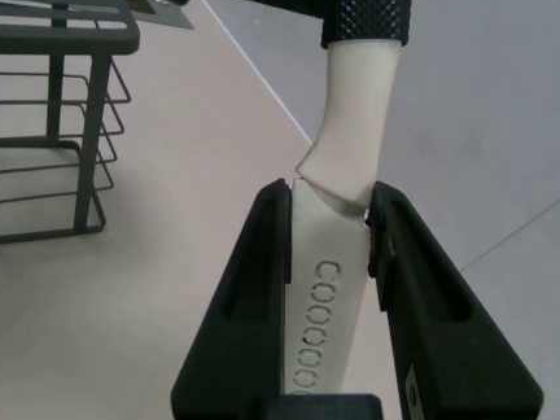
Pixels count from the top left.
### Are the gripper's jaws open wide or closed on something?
Closed on something

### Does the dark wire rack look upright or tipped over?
The dark wire rack looks upright.

### Checking: how far is the counter at pixel <148, 323> from the spot at <388, 371>?
The distance is about 26.0 cm.

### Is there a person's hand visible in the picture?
No, there isn't

